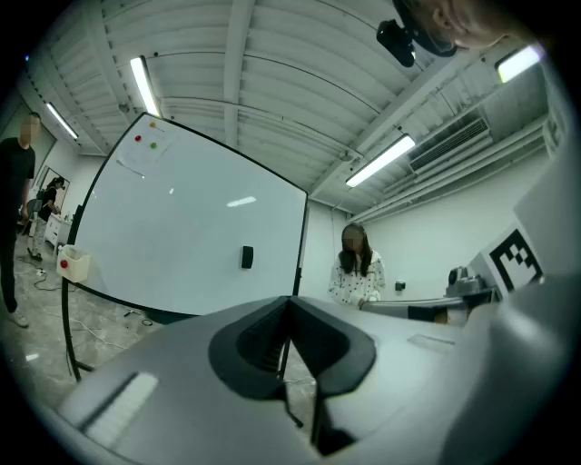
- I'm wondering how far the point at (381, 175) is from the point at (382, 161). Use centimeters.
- 62.8 cm
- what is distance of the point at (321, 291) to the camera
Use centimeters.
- 232.2 cm
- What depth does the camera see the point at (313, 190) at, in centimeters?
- 248.5 cm
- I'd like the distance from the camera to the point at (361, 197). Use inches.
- 101.6 in
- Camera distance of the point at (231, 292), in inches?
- 21.6 in
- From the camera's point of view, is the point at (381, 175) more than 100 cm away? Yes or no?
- Yes
